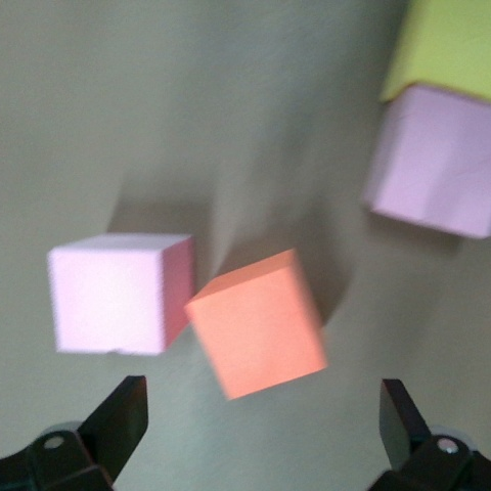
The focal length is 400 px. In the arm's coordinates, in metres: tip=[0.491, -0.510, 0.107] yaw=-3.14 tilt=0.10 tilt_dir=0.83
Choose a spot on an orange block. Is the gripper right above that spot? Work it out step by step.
Orange block: at (256, 319)
Where the gripper would land: (277, 344)
Gap right in the picture ≈ -0.011 m
Gap up in the picture ≈ 0.015 m
Picture right, in the arm's axes = (cos(yaw), sin(yaw)) = (cos(-3.14), sin(-3.14)) = (-1.000, -0.002)
Picture up, in the arm's axes = (-sin(yaw), cos(yaw)) = (0.002, -1.000)
Move = gap right · picture right + gap up · picture up = -0.011 · (-1.000, -0.002) + 0.015 · (0.002, -1.000) = (0.011, -0.015) m
New position = tip + move = (0.491, -0.510) + (0.011, -0.015) = (0.502, -0.525) m
Length of the move = √(0.011² + (-0.015)²) = 0.019 m
Lined up (within 0.02 m)? 0.019 < 0.02, so yes
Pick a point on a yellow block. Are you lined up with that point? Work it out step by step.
Yellow block: at (487, 50)
Where the gripper would land: (277, 344)
Gap right in the picture ≈ 0.105 m
Gap up in the picture ≈ 0.150 m
Picture right, in the arm's axes = (cos(yaw), sin(yaw)) = (cos(-3.14), sin(-3.14)) = (-1.000, -0.002)
Picture up, in the arm's axes = (-sin(yaw), cos(yaw)) = (0.002, -1.000)
Move = gap right · picture right + gap up · picture up = 0.105 · (-1.000, -0.002) + 0.150 · (0.002, -1.000) = (-0.105, -0.150) m
New position = tip + move = (0.491, -0.510) + (-0.105, -0.150) = (0.386, -0.660) m
Length of the move = √((-0.105)² + (-0.150)²) = 0.183 m
Lined up (within 0.02 m)? 0.183 ≥ 0.02, so no
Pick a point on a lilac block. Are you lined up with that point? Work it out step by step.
Lilac block: at (448, 147)
Where the gripper would land: (277, 344)
Gap right in the picture ≈ 0.088 m
Gap up in the picture ≈ 0.105 m
Picture right, in the arm's axes = (cos(yaw), sin(yaw)) = (cos(-3.14), sin(-3.14)) = (-1.000, -0.002)
Picture up, in the arm's axes = (-sin(yaw), cos(yaw)) = (0.002, -1.000)
Move = gap right · picture right + gap up · picture up = 0.088 · (-1.000, -0.002) + 0.105 · (0.002, -1.000) = (-0.088, -0.105) m
New position = tip + move = (0.491, -0.510) + (-0.088, -0.105) = (0.403, -0.615) m
Length of the move = √((-0.088)² + (-0.105)²) = 0.137 m
Lined up (within 0.02 m)? 0.137 ≥ 0.02, so no
